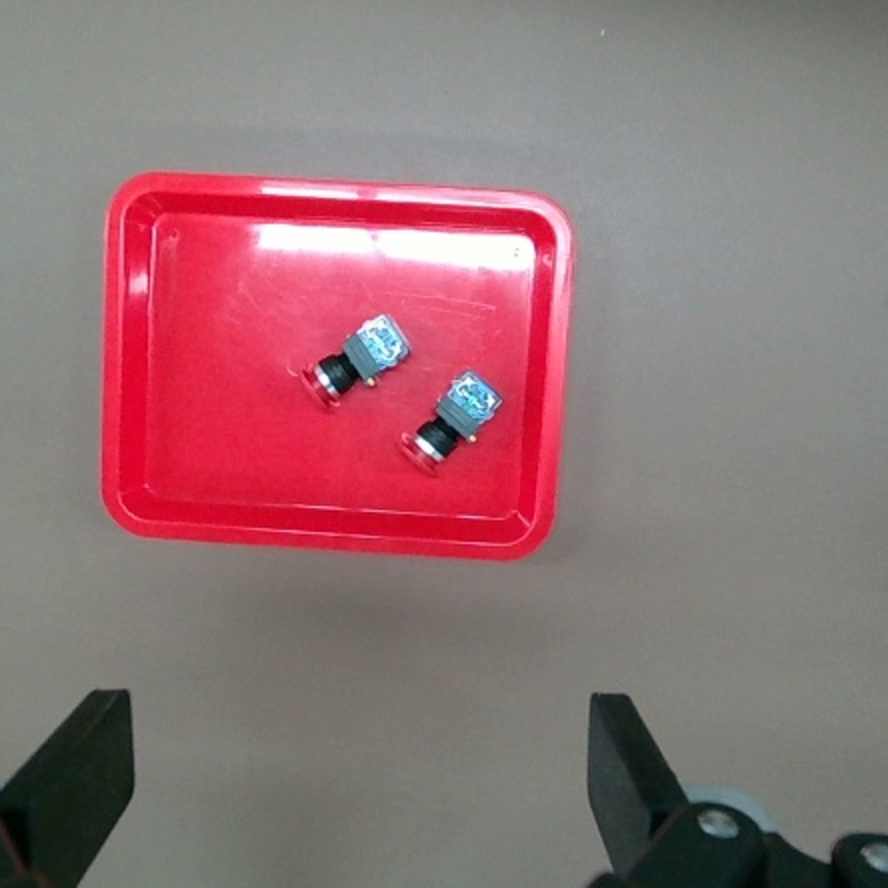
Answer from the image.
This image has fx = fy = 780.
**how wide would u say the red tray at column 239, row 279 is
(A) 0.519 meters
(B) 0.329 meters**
(B)

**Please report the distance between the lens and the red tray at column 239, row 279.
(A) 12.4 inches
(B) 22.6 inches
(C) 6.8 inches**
(B)

